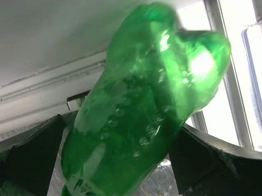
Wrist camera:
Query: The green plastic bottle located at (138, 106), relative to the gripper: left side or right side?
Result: Right
